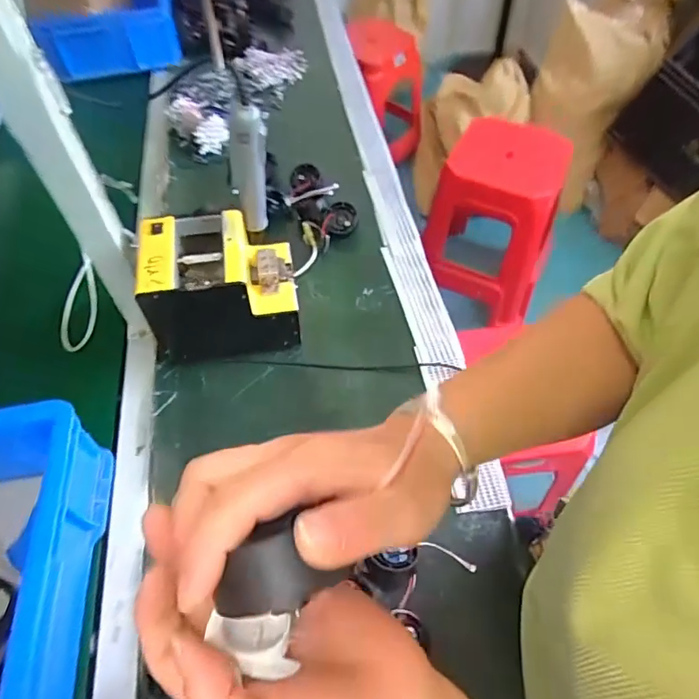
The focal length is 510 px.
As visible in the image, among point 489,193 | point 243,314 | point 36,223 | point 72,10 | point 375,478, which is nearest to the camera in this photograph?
point 375,478

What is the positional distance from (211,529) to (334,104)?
106.0 cm

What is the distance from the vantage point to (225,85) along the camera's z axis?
98.2 centimetres

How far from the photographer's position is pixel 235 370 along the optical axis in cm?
67.6

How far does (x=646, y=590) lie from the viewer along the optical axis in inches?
7.99

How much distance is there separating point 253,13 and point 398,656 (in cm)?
139.5

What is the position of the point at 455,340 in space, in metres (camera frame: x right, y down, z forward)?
(0.145, -0.012, 0.691)

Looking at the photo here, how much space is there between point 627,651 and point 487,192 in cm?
119.4

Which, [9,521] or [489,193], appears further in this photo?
[489,193]

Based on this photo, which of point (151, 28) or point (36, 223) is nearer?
point (36, 223)

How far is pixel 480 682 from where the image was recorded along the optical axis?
1.565 ft

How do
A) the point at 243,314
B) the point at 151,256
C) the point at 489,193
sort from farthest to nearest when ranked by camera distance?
the point at 489,193, the point at 243,314, the point at 151,256

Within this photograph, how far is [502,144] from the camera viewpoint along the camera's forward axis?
1.354 metres

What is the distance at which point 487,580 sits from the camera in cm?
52.6

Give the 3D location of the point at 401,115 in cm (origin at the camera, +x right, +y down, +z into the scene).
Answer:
(23.2, -105.1, 227.5)

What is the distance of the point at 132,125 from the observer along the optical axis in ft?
3.743

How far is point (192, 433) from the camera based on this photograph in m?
0.630

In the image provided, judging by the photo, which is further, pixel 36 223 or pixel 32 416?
pixel 36 223

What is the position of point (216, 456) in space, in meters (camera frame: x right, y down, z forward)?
(-0.053, 0.043, 0.202)

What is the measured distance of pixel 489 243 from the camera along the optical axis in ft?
5.893

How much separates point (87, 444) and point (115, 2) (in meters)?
1.066

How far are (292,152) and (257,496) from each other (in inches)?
40.13

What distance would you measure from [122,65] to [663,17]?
1.803 metres
